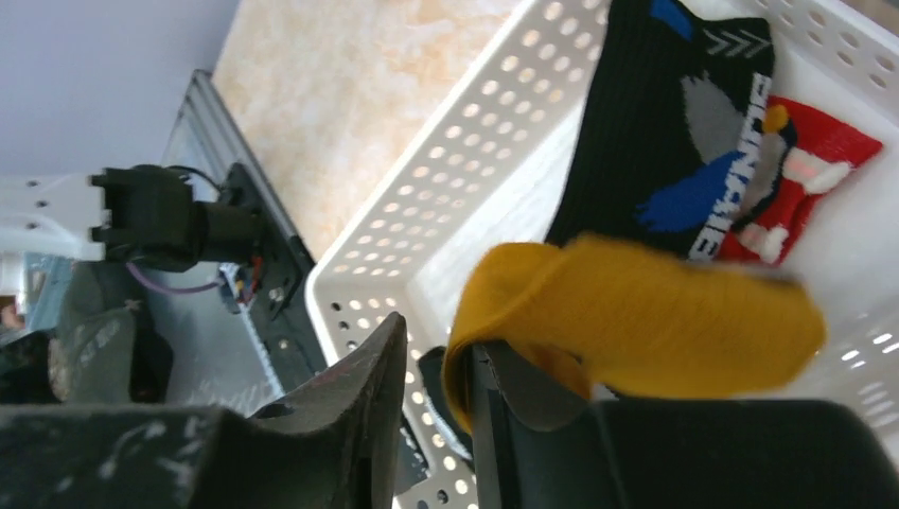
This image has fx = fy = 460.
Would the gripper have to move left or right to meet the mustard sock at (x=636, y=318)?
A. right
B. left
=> A
